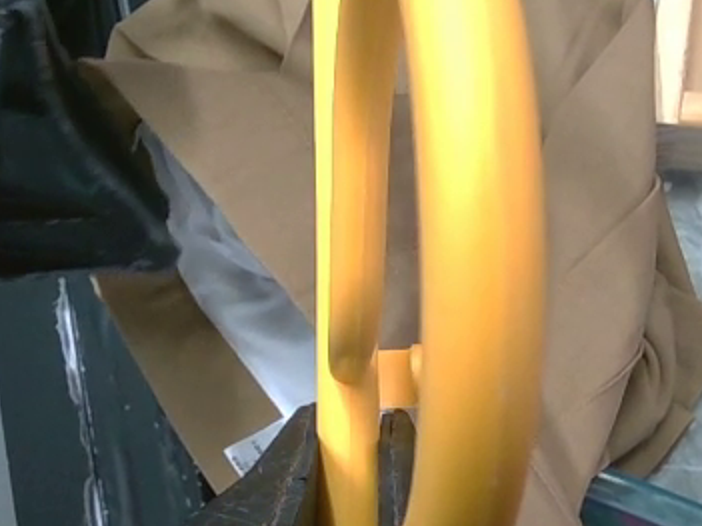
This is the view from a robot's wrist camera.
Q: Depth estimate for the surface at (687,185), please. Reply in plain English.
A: Looking through the camera, the surface at (687,185) is about 393 millimetres away.
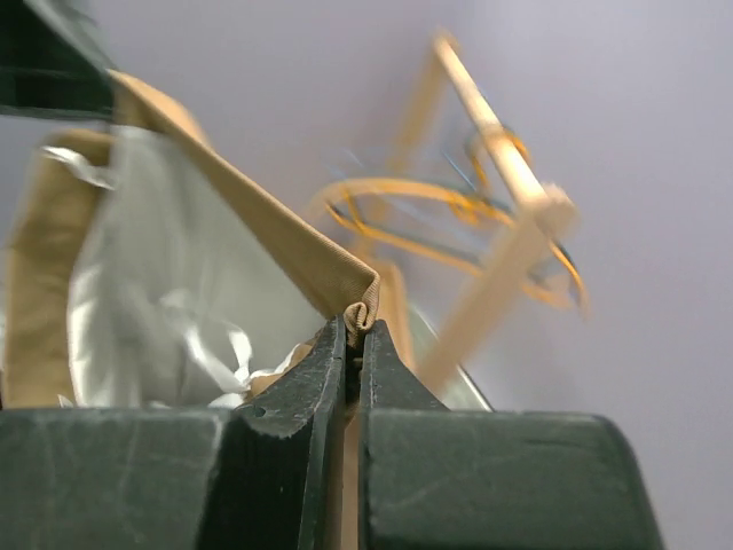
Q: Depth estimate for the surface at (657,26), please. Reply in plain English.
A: Looking through the camera, the surface at (657,26) is about 584 millimetres away.
